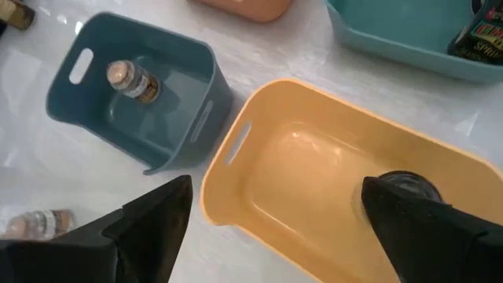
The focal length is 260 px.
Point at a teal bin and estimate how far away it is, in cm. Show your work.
Position in the image: (165, 130)
Edges: (69, 50), (219, 132)
Span in pixels = sqrt((219 - 69)^2 + (132 - 50)^2) = 171 px
Actual span: about 21.5 cm
Distance = focal length * actual span / span in pixels = 260 * 21.5 / 171 = 32.7 cm
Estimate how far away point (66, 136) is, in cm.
39.9
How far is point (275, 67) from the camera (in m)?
0.32
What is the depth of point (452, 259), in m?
0.06
